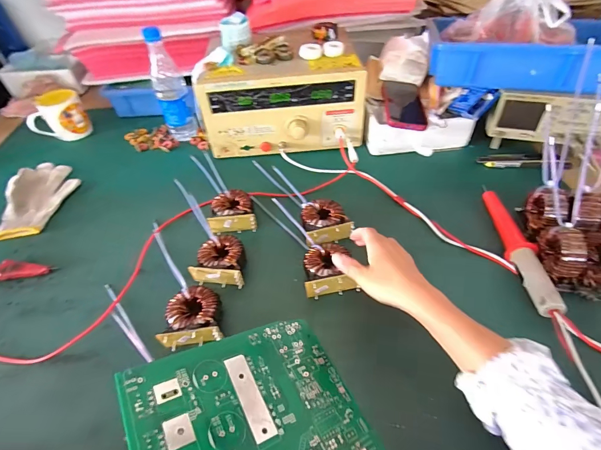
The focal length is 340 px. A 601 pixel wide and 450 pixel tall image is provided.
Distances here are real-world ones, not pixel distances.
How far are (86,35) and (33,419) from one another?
797 mm

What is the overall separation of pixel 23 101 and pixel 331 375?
1058 mm

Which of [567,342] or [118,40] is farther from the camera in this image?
[118,40]

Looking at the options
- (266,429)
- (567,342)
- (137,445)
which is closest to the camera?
(137,445)

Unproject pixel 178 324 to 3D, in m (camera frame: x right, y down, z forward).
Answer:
(-0.157, 0.129, 0.433)

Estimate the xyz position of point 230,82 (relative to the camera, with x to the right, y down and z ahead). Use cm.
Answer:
(-12.6, -25.6, 60.6)

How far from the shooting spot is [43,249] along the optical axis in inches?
23.86

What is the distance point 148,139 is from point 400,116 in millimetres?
591

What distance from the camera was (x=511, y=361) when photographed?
0.286 m

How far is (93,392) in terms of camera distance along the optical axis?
409 mm

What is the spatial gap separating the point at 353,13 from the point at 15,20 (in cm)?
102.2

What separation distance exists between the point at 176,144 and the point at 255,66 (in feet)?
0.845

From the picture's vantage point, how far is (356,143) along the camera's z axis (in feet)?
2.301

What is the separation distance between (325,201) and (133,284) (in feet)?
1.072

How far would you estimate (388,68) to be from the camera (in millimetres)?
712

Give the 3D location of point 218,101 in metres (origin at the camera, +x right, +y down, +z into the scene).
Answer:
(-0.154, -0.232, 0.631)

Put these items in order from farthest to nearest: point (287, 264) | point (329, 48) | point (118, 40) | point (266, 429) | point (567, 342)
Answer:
1. point (118, 40)
2. point (329, 48)
3. point (287, 264)
4. point (567, 342)
5. point (266, 429)

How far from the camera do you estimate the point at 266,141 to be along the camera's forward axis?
27.31 inches

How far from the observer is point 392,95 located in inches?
32.04

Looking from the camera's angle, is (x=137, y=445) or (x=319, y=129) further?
(x=319, y=129)

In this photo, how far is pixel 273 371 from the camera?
1.260 ft

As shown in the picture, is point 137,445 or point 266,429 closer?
point 137,445

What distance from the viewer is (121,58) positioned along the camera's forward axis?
81.3 centimetres
